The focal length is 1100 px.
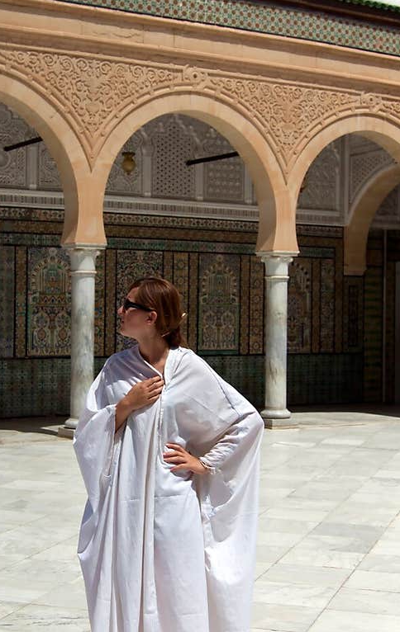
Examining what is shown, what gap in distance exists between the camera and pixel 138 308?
297cm

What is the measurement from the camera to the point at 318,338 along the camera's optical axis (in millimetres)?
13042

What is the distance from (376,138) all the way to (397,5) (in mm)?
1318

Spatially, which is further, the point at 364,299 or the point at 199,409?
the point at 364,299

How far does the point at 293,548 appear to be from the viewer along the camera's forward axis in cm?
534

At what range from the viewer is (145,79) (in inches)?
372

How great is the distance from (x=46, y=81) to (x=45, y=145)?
3.96 feet

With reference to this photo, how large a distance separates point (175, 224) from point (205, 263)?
0.57 meters

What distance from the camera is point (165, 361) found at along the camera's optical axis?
3.01 metres

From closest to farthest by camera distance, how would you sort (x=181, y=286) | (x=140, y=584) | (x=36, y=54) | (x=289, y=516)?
(x=140, y=584) → (x=289, y=516) → (x=36, y=54) → (x=181, y=286)

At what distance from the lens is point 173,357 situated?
3000 mm

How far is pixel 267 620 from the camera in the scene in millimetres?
4100

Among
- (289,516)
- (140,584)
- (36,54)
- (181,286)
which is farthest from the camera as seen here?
(181,286)

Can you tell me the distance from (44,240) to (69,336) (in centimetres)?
103

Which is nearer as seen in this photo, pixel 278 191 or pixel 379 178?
pixel 278 191

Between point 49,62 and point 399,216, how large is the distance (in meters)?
5.99

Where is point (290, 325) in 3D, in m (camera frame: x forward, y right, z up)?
(12.84, 1.06, -0.11)

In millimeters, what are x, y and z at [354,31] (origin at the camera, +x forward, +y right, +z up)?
(10466, 1493, 2742)

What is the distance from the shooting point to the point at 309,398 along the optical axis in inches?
513

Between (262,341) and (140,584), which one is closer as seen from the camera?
(140,584)

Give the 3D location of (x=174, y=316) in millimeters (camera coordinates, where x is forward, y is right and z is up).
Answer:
(3005, -69, -1)

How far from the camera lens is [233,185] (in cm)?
1247

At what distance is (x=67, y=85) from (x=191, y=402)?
659cm
